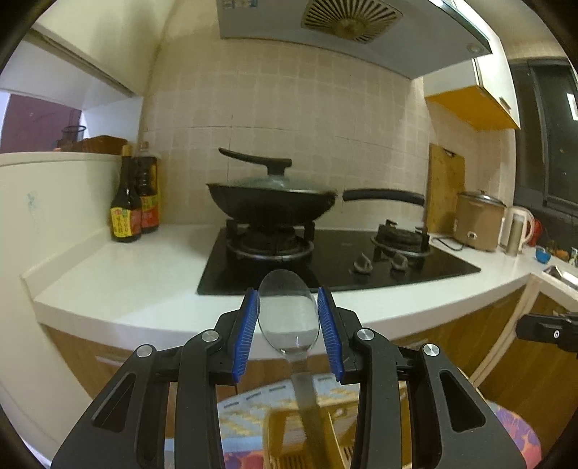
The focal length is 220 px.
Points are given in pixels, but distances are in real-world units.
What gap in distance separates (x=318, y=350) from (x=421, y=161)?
101.7cm

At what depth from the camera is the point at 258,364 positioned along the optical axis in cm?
29.3

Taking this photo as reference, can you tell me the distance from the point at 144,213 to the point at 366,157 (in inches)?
33.45

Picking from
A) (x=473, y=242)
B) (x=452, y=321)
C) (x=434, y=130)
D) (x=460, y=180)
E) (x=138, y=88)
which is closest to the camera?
(x=452, y=321)

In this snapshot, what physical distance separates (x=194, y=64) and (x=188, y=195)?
1.767 ft

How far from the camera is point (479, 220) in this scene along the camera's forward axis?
0.685 meters

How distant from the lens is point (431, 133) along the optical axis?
0.862m

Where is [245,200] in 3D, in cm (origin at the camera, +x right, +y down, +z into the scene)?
(-8.4, -7.6, 41.9)

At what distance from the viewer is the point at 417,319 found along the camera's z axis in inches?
12.45

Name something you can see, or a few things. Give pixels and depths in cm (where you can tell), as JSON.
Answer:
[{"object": "lidded wok", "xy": [271, 202], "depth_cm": 41.9}, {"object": "black hob", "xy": [397, 263], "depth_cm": 45.6}, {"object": "white counter", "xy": [119, 285], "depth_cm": 30.5}, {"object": "clear plastic spoon", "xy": [288, 318]}, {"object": "wooden slatted utensil holder", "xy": [275, 440]}]

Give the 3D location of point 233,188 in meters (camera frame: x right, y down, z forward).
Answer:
(-0.105, -0.098, 0.405)

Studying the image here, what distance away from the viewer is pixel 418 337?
0.358m

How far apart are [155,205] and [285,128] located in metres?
0.533

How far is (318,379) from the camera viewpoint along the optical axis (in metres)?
0.309

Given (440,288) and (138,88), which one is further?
(138,88)

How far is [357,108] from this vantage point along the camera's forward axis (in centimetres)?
77.4

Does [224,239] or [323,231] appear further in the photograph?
[323,231]

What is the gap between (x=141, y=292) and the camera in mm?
302
